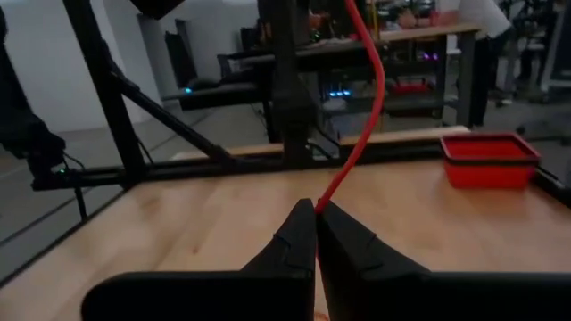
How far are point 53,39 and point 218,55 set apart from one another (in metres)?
2.309

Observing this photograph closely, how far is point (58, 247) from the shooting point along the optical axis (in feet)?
1.421

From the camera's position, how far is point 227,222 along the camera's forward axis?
0.434 meters

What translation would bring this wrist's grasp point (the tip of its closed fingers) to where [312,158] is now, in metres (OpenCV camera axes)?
(0.038, -0.025, 0.461)

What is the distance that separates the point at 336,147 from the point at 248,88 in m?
0.470

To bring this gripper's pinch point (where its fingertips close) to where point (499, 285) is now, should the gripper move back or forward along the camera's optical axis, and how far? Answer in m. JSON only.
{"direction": "back", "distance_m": 0.075}

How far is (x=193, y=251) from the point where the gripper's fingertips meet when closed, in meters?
0.318

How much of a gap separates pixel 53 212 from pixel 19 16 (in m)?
3.408

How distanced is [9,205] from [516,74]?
525.7 centimetres

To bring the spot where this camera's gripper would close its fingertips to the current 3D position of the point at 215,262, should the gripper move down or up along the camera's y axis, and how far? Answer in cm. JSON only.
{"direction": "down", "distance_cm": 10.6}

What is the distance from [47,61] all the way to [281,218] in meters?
5.249

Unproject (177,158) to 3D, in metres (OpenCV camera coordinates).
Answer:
(-0.280, -0.009, 0.734)

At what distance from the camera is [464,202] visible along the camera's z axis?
39.7 cm

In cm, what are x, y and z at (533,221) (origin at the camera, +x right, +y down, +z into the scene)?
(29.4, 7.2, 34.2)

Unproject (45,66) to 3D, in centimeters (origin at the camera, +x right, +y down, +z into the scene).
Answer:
(-349.1, -137.4, 411.0)

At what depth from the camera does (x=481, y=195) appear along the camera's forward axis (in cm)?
40.7

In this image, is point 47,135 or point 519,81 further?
point 519,81

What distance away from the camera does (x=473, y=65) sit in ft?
7.107

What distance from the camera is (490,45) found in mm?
2133

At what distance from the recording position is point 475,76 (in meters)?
2.199

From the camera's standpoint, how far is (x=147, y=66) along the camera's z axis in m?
5.157

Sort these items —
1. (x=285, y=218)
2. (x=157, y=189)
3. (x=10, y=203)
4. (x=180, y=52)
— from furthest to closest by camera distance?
1. (x=180, y=52)
2. (x=10, y=203)
3. (x=157, y=189)
4. (x=285, y=218)

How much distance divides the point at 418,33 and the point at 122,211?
2.250 m

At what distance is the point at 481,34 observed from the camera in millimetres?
2085

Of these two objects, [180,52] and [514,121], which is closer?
[514,121]

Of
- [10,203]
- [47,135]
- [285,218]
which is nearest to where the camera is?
[285,218]

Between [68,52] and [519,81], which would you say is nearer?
[519,81]
